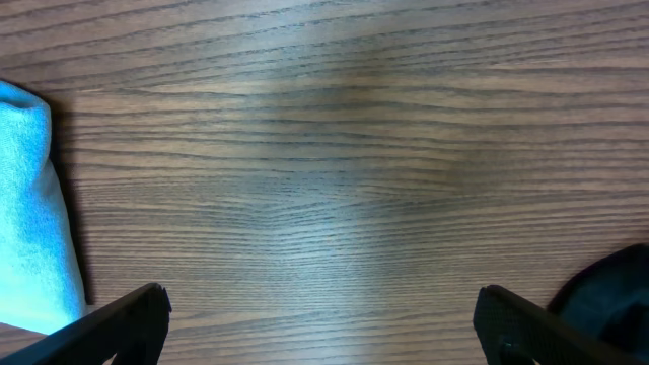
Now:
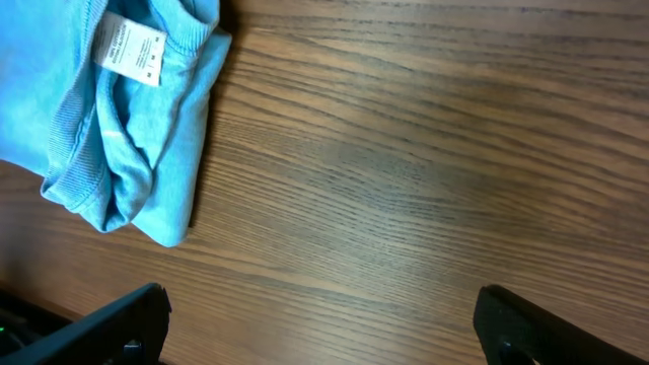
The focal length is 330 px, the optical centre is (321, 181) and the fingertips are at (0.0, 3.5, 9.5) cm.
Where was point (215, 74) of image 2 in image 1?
[45, 148]
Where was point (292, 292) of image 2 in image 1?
[219, 334]
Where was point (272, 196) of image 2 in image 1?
[162, 247]
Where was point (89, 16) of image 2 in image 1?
out of view
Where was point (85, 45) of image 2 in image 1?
out of view
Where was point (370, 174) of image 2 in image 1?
[245, 199]
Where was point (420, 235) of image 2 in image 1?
[311, 241]
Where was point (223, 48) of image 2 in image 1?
[42, 120]
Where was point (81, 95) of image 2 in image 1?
out of view
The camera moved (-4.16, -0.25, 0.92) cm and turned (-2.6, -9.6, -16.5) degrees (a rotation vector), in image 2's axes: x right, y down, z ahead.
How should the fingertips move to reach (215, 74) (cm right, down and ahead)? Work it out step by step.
Match in image 1: (45, 148)
Lens distortion: small
Corrected for the turn = (45, 148) rotated by (2.6, 9.6, 16.5) degrees = (145, 75)
Parallax in x = 145 - 215 = -70 px
Pixels from centre = 145 - 321 = -176 px
Depth = (focal length * move right - pixels from centre * move ahead) / parallax = (330 * (-4.16) - (-176) * 0.92) / (-70) = (-1372.8 - (-161.92)) / (-70) = -1210.88 / (-70) = 17.3 cm
Right of the camera = (x - centre x) * depth / focal length = (215 - 321) * 17.3 / 330 = -5.6 cm
Down from the camera = (y - centre y) * depth / focal length = (74 - 181) * 17.3 / 330 = -5.6 cm
Offset = (right, down, depth) - fingertips = (-5.6, -5.6, 17.3) - (0.0, 3.5, 9.5) = (-5.6, -9.1, 7.8) cm
Would the fingertips close on that exact spot? no
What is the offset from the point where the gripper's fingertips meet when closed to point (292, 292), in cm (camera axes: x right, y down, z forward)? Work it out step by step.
Match in image 1: (219, 334)
Lens distortion: small
Corrected for the turn = (219, 334) rotated by (2.6, 9.6, 16.5) degrees = (243, 285)
Parallax in x = 243 - 292 = -49 px
Pixels from centre = 243 - 321 = -78 px
Depth = (focal length * move right - pixels from centre * move ahead) / parallax = (330 * (-4.16) - (-78) * 0.92) / (-49) = (-1372.8 - (-71.76)) / (-49) = -1301.04 / (-49) = 26.6 cm
Right of the camera = (x - centre x) * depth / focal length = (292 - 321) * 26.6 / 330 = -2.3 cm
Down from the camera = (y - centre y) * depth / focal length = (292 - 181) * 26.6 / 330 = 8.9 cm
Offset = (right, down, depth) - fingertips = (-2.3, 8.9, 26.6) - (0.0, 3.5, 9.5) = (-2.3, 5.4, 17.1) cm
Would the fingertips close on that exact spot? no
